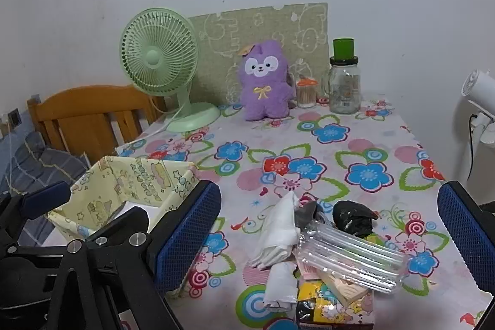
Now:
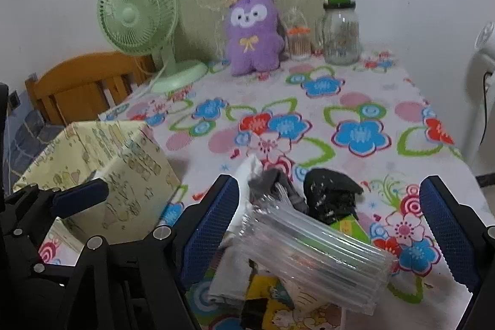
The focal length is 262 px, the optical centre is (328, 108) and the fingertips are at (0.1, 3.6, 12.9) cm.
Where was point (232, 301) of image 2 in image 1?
[285, 304]
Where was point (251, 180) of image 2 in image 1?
[297, 210]
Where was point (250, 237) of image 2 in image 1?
[305, 250]
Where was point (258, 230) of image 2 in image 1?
[310, 245]
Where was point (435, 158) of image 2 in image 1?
[430, 191]
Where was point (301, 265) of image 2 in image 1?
[344, 266]
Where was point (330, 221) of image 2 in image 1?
[359, 237]
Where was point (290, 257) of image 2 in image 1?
[336, 261]
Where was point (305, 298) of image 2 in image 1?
[348, 290]
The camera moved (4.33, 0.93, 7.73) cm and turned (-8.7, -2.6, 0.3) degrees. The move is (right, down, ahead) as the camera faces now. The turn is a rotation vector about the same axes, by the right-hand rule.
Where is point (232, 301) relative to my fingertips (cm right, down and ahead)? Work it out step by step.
Match in image 1: (285, 304)
Lens distortion: too large to triangulate
Depth by eye ≈ 15.4 cm
Right of the camera ≈ -7.5 cm
Down from the camera ≈ 15.2 cm
From the fingertips = (right, down, depth) - fingertips = (-7.5, 15.2, 15.4) - (0.1, 3.6, 12.9) = (-7.6, 11.6, 2.5) cm
Between the fingers? no
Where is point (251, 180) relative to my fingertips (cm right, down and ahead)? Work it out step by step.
Match in image 1: (297, 210)
Lens distortion: small
With the camera's turn undone = (297, 210) rotated by (8.7, 2.6, -0.3) degrees = (311, 166)
Disparity in x = 311 - 251 = 60 px
Pixels from centre = 311 - 328 = -17 px
Depth = (focal length × move right - pixels from centre × move ahead) / disparity = (262 × 4.33 - (-17) × 7.73) / 60 = (1134.46 - (-131.41)) / 60 = 1265.87 / 60 = 21.1 cm
Right of the camera ≈ -6.5 cm
Down from the camera ≈ 6.1 cm
From the fingertips = (right, down, depth) - fingertips = (-6.5, 6.1, 21.1) - (0.1, 3.6, 12.9) = (-6.6, 2.5, 8.2) cm
Between the fingers? no
